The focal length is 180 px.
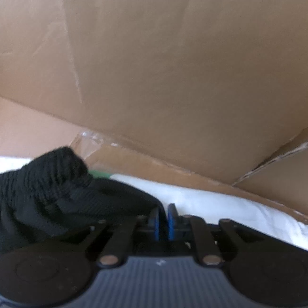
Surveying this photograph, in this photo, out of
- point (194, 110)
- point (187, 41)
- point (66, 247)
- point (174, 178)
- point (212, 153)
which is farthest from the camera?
point (174, 178)

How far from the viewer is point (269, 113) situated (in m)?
0.105

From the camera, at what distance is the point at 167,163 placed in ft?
0.741

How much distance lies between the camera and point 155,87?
0.441ft

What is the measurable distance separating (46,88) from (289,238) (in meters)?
0.377

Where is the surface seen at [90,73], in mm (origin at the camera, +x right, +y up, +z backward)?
(-59, 73, -141)

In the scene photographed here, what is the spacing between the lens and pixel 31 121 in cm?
22.8

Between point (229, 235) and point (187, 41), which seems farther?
point (187, 41)

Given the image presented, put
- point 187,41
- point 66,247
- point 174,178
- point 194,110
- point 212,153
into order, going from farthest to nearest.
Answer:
point 174,178 → point 212,153 → point 194,110 → point 187,41 → point 66,247

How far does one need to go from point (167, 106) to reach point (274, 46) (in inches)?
3.85

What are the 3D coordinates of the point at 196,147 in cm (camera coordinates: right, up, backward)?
(4.3, 0.7, -17.6)

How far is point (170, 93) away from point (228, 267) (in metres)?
0.122

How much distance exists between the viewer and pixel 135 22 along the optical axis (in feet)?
0.296

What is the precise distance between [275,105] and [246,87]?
0.083 feet

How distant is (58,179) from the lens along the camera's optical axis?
0.145 metres

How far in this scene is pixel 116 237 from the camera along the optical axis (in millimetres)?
73

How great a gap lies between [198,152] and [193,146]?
0.036ft

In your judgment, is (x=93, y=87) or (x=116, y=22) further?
(x=93, y=87)

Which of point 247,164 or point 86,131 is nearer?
point 247,164

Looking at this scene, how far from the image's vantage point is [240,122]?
12.5 cm

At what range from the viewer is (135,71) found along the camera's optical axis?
12.8 cm

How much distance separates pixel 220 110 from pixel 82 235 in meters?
0.124

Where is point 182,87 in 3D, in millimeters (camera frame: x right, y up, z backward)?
(21, 50, -122)
